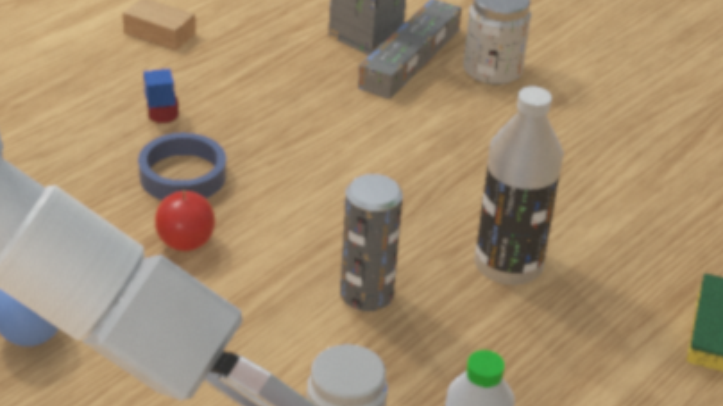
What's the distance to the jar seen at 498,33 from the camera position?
1.61 metres
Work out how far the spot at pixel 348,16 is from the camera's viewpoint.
1.68 metres
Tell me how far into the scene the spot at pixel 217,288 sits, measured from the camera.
1.35 metres
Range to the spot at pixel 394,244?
1.29 metres
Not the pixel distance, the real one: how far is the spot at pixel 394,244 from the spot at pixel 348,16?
0.48 metres
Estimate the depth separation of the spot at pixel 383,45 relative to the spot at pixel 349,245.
0.36 metres
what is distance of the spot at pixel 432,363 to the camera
1.29 metres
